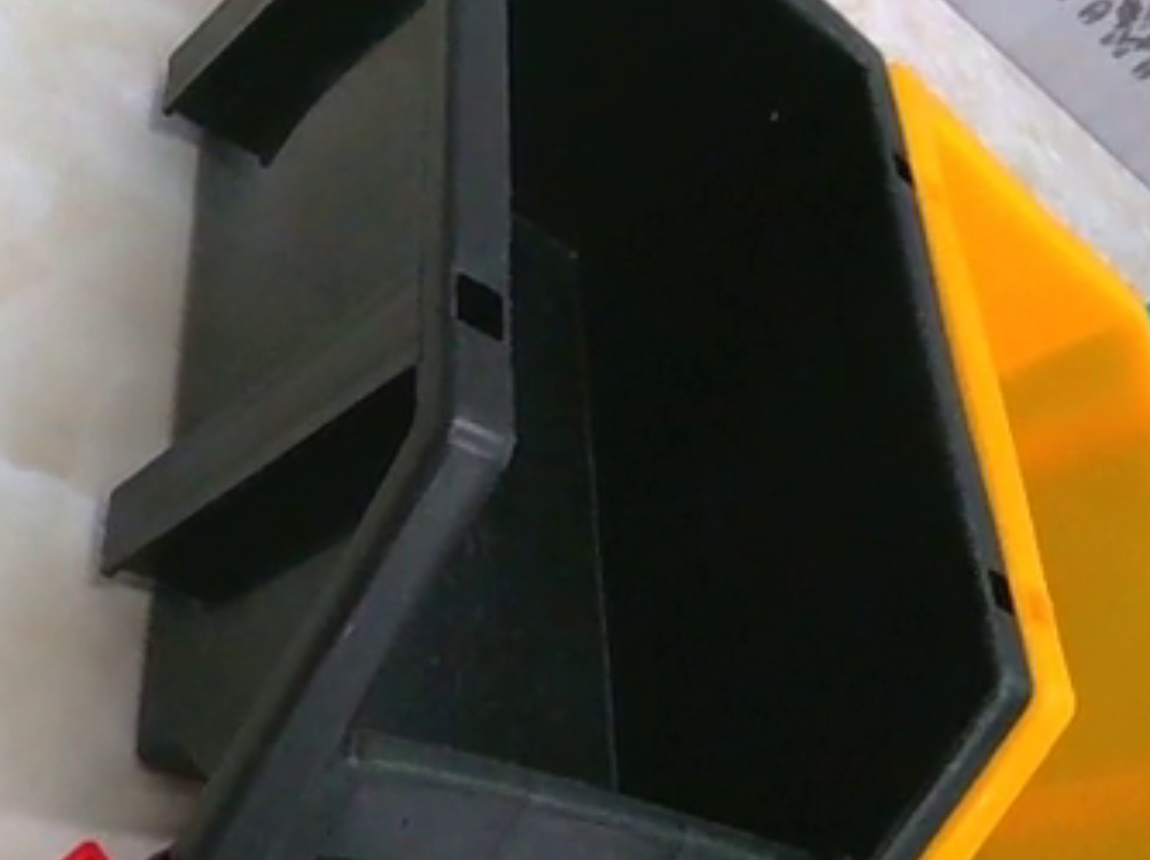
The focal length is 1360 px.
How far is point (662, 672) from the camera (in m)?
0.253
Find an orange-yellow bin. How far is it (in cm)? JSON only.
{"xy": [1137, 817], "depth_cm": 29.5}
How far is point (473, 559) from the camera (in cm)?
25.1
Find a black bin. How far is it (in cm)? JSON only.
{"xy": [562, 538], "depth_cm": 27.1}
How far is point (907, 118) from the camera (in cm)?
26.7
